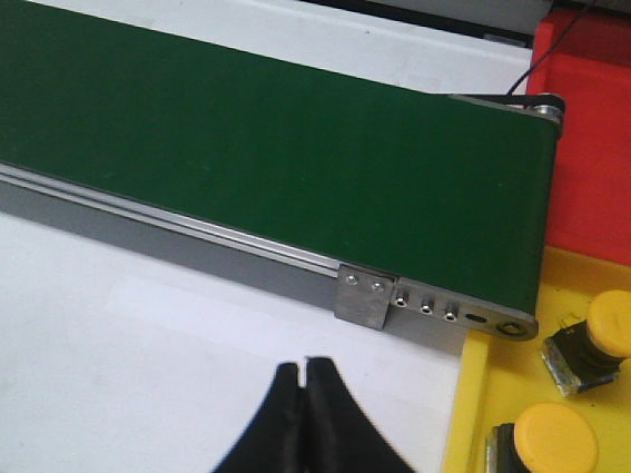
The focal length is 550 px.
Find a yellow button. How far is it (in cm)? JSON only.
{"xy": [554, 440], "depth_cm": 25.7}
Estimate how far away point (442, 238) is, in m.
0.32
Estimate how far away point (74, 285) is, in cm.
38.8
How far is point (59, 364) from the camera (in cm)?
35.8
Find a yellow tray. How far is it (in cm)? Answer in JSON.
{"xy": [505, 377], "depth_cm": 35.2}
